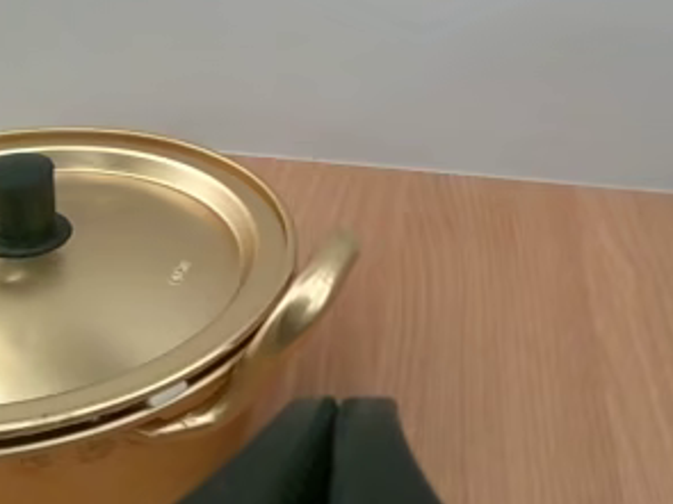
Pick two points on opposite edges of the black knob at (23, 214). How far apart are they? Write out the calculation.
Actual span ≈ 3.2 cm
Endpoints: (19, 152), (26, 257)
Apparent span = √((26 − 19)² + (257 − 152)²) = 105 px
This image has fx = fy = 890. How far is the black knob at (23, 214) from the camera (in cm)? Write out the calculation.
Distance = focal length × actual span ÷ apparent span = 890 × 3.2 ÷ 105 = 27.1 cm
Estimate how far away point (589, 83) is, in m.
0.476
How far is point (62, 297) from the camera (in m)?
0.250
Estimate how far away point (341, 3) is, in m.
0.462
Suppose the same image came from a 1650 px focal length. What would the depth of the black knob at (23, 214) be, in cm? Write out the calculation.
Distance = focal length × actual span ÷ apparent span = 1650 × 3.2 ÷ 105 = 50.3 cm
